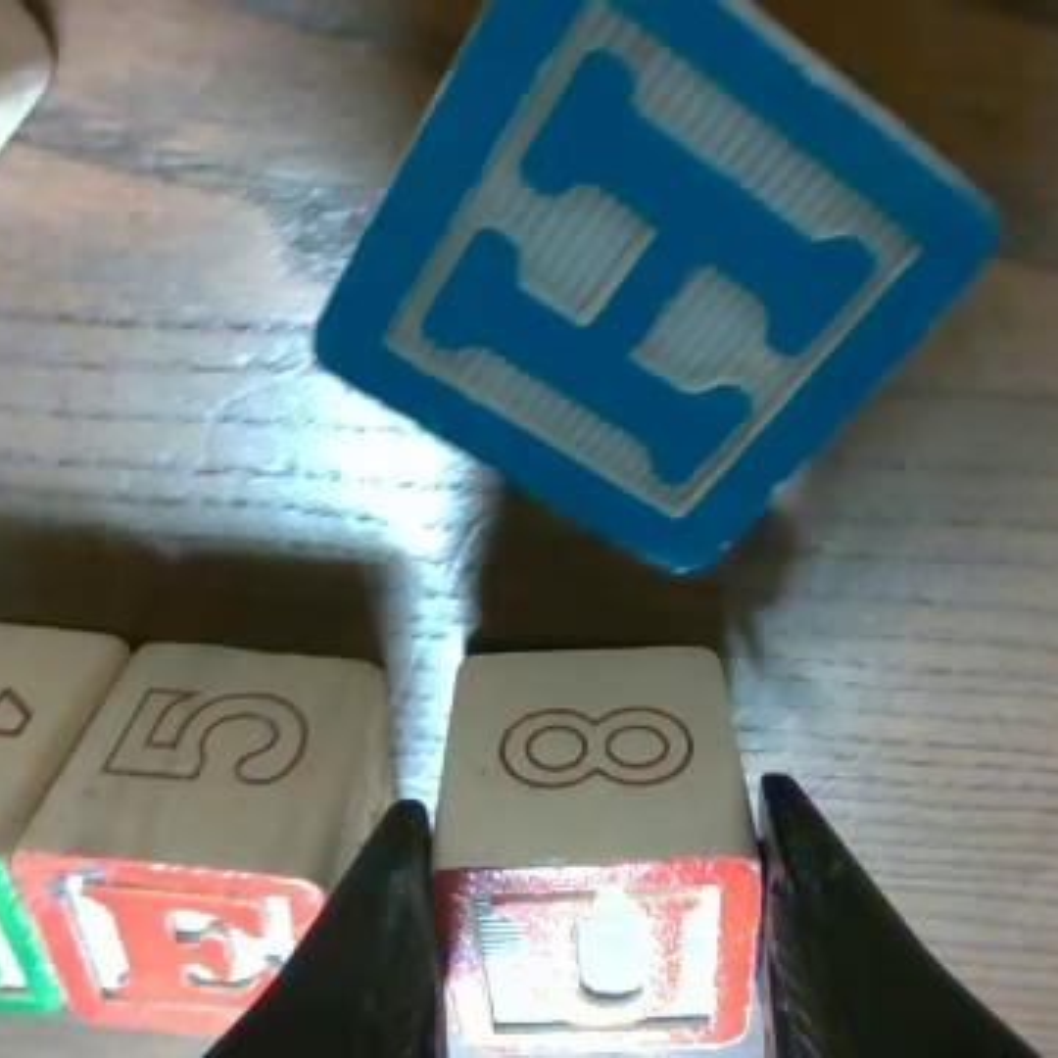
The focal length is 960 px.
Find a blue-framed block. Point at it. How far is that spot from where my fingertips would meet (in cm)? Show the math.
Where the fingertips would meet: pixel (565, 875), depth ≈ 9.5 cm
Blue-framed block: pixel (677, 245), depth ≈ 5.3 cm
Ahead = object depth - fingertip depth = 5.3 - 9.5 = -4.2 cm
Right of the fingertips ≈ 0.6 cm
Down from the fingertips ≈ -5.0 cm
Distance = √(ahead² + right² + down²) = √((-4.2)² + 0.6² + (-5.0)²) = 6.6 cm
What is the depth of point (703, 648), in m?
0.109
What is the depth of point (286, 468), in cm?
9.9
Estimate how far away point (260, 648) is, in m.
0.113
